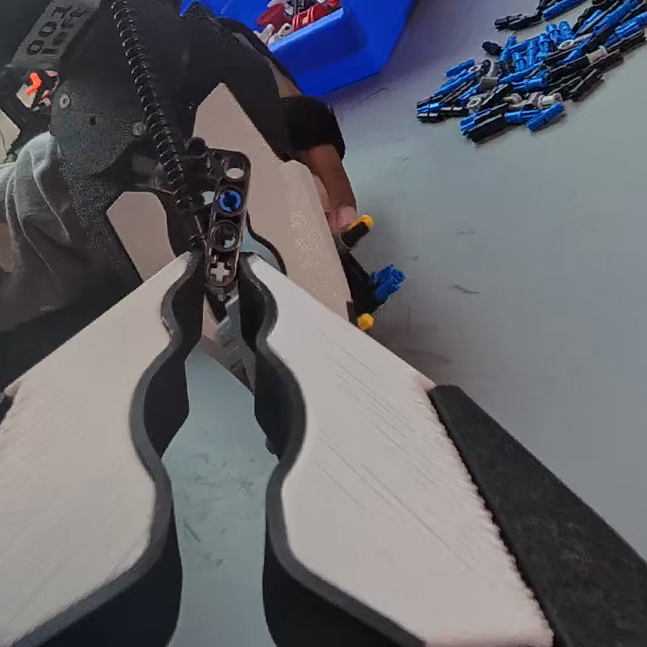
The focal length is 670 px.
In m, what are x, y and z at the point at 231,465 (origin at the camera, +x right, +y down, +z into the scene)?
(-0.039, 0.058, 0.267)

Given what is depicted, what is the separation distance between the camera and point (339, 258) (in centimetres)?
22.2

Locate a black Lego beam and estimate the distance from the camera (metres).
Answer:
(225, 219), 0.145 metres

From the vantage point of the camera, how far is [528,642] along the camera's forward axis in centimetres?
6.7

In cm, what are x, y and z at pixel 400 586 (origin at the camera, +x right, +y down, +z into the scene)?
(0.7, 2.7, 7.1)

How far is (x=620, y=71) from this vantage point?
314mm

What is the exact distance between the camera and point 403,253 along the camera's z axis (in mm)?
304

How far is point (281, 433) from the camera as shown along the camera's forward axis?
103 millimetres

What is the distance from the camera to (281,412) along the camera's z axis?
101 millimetres

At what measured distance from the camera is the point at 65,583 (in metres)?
0.065

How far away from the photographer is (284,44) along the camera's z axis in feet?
1.429
